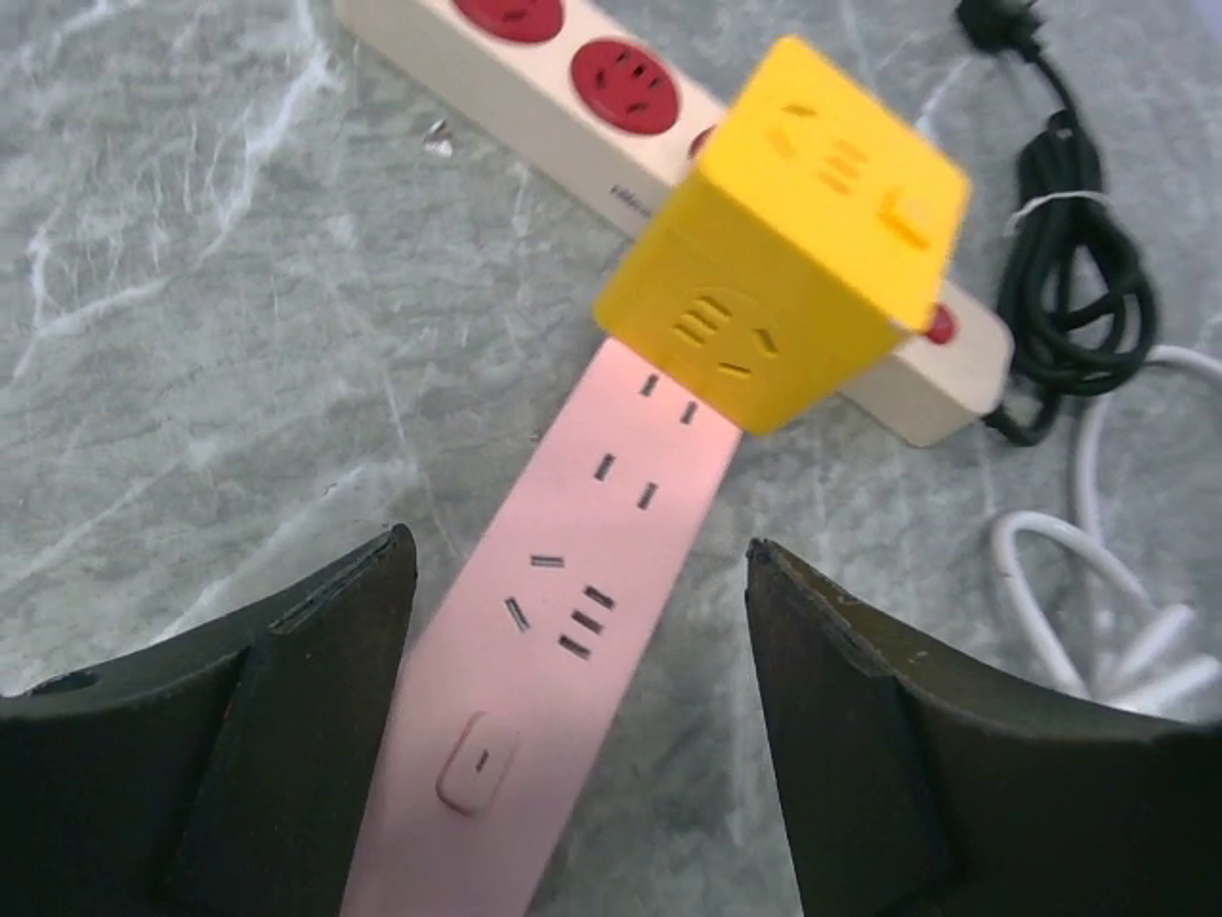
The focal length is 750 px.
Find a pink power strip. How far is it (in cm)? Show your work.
Location: (516, 679)
Opposite edges: (439, 610), (624, 694)
Size in pixels = √((624 - 439)² + (694 - 610)²) = 203 px
Real size ≈ 4.2 cm
Distance = focal length · real size / size in pixels = 750 · 4.2 / 203 = 15.5 cm
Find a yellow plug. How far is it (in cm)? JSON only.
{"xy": [795, 256], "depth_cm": 15.1}
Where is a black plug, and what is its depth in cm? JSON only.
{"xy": [999, 27], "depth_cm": 37.3}
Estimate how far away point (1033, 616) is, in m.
0.23
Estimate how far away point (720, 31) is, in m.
0.31
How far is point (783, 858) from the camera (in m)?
0.19
